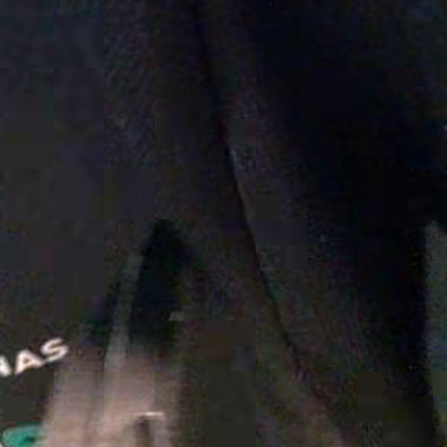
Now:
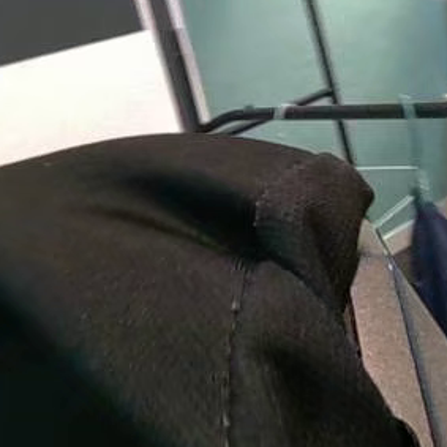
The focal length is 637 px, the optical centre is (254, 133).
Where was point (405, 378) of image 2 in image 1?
moved
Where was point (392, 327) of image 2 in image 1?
moved
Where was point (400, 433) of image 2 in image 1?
on the gripper
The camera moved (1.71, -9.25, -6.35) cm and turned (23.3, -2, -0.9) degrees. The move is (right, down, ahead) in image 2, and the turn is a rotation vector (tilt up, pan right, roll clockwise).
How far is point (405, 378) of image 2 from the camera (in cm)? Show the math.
Same point in image 1: it moved, so can't triangulate
Estimated depth ≈ 7.2 cm
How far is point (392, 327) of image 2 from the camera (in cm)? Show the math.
Same point in image 1: it moved, so can't triangulate
Estimated depth ≈ 7.6 cm
